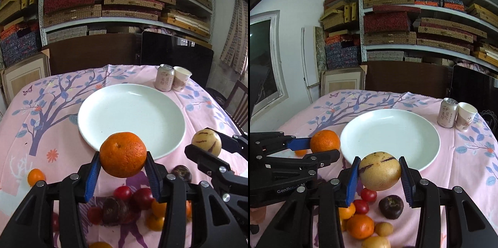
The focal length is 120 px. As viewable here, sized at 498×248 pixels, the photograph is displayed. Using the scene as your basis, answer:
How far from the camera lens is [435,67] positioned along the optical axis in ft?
2.925

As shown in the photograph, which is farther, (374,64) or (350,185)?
(374,64)

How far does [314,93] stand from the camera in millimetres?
1424

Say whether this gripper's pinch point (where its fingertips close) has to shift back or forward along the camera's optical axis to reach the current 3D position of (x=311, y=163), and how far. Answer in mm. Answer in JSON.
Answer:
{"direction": "back", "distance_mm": 28}

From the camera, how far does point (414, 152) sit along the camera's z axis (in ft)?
0.893

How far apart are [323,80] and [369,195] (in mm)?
1529

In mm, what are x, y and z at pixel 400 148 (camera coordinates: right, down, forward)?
(65, 62, 289)

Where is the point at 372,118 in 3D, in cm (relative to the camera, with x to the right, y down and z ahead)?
(-0.4, -1.7, 38.5)

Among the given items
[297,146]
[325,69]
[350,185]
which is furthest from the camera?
[325,69]

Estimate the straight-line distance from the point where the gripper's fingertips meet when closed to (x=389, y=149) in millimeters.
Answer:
168

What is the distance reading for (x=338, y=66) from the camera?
1383 millimetres

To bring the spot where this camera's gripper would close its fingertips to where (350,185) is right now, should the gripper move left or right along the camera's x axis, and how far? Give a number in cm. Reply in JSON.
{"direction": "left", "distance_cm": 2.5}

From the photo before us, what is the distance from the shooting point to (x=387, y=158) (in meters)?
0.102

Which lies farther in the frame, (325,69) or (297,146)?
(325,69)

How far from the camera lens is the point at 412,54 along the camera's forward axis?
1.052m

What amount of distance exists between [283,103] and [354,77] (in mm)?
873

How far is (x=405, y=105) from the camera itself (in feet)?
1.588

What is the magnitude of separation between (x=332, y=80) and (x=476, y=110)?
1.449 m

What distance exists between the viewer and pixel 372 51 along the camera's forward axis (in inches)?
43.85

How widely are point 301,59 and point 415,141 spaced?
1.513m

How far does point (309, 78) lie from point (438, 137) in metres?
1.549

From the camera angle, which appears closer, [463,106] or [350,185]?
[350,185]

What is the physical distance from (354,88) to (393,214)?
4.093 ft

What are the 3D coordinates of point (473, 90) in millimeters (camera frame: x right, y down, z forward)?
(869, -317, 727)

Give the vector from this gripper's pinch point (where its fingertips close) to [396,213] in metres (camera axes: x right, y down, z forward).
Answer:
(0.027, 0.100, 0.021)

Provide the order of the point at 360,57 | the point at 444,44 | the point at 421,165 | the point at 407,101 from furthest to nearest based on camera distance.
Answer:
the point at 360,57, the point at 444,44, the point at 407,101, the point at 421,165

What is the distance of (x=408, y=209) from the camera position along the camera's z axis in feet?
0.535
